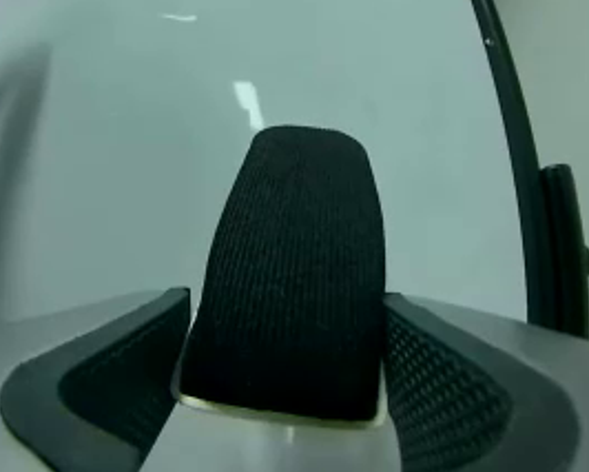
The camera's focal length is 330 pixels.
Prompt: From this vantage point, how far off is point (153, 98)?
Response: 17.2 centimetres

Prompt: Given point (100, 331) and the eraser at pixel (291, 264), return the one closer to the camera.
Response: point (100, 331)

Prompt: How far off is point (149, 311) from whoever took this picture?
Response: 9.8 centimetres

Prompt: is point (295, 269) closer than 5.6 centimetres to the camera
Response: no

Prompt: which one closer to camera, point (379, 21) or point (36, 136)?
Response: point (36, 136)

